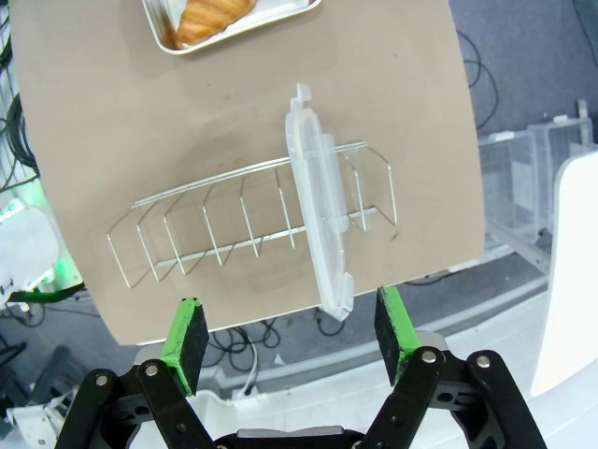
Query: Camera-wise, the spot at pixel [298, 265] or the spot at pixel [520, 301], which is closer?
Result: the spot at pixel [298, 265]
Query: Camera-to-spot at pixel [249, 49] range? No need to be exact.
Result: 0.36 m
Query: Find the distance between the spot at pixel [282, 58] and the camera. No need to be exact.
Result: 0.36 m
Query: How far does the camera sit from the spot at pixel [273, 174]? No need to be exact.
Result: 0.41 m
